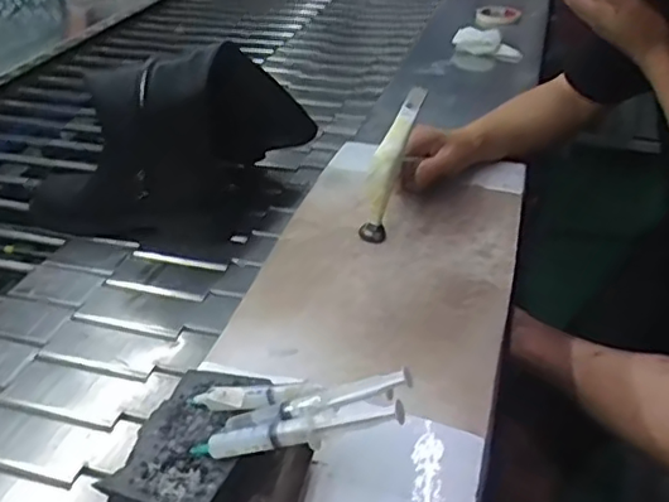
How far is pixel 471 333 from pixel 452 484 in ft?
0.57

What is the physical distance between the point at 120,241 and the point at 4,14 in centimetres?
123.1

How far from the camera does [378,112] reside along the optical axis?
1113 millimetres

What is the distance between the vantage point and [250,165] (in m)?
1.04

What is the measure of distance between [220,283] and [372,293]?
0.21m

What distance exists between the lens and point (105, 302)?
2.615ft

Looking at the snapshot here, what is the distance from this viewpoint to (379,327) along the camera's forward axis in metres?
0.67

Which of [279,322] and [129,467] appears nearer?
[129,467]

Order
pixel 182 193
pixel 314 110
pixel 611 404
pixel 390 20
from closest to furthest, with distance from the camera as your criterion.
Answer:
pixel 611 404 < pixel 182 193 < pixel 314 110 < pixel 390 20

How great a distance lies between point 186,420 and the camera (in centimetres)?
53.3

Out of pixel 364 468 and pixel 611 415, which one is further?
pixel 611 415

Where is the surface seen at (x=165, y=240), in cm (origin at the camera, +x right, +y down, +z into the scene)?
(-20.9, -1.3, 88.8)

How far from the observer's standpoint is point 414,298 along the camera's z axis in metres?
0.70

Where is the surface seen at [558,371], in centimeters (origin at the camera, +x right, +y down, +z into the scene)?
(27.3, 14.7, 87.3)

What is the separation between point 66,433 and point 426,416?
12.61 inches

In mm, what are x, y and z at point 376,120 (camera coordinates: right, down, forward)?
(65, -201, 1100)

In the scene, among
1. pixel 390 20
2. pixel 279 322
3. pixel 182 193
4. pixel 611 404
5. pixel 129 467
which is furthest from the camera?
pixel 390 20

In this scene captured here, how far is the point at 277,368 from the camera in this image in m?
0.63

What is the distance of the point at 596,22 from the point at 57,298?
71.3 centimetres

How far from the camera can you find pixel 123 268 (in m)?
0.86

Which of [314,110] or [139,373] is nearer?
[139,373]

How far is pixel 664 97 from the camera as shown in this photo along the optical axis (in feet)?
2.43

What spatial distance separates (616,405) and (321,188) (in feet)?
1.39
